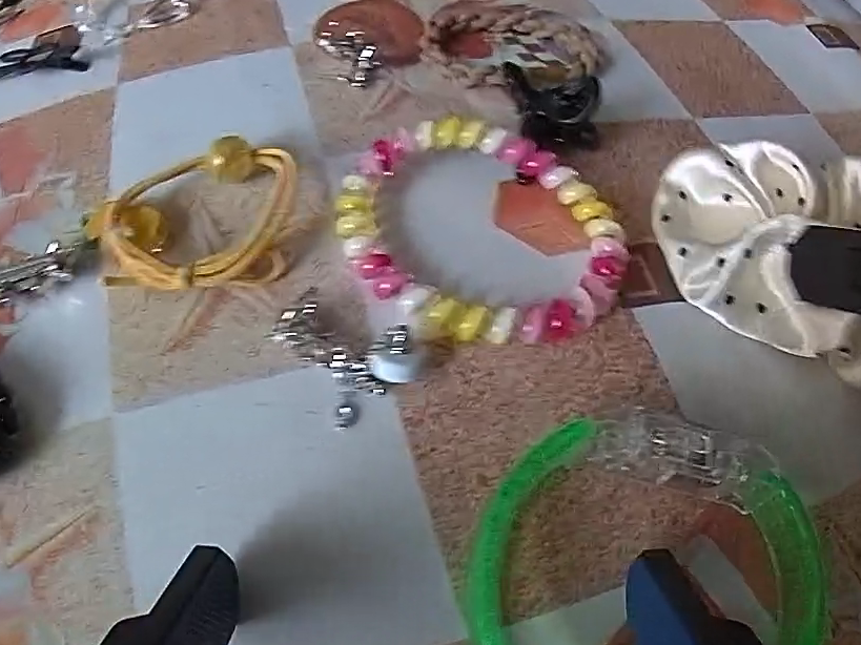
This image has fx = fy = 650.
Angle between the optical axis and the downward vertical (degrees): 33
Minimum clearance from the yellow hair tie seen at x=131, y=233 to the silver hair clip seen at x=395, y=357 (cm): 1.1
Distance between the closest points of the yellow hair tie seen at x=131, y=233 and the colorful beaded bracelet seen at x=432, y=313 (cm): 1.1
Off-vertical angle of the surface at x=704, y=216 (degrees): 46
